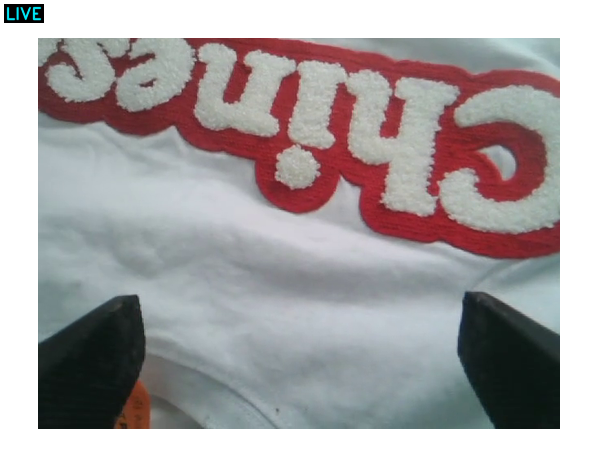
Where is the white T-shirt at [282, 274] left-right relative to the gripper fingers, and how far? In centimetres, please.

left 0.8

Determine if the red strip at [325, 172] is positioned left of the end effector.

No

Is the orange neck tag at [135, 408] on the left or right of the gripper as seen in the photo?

left

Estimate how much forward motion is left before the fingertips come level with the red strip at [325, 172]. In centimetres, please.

7.9

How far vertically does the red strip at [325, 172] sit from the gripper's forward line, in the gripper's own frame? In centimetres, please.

up 2.6

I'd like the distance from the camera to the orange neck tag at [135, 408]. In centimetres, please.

14.5

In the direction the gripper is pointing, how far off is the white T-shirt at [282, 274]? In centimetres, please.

4.7

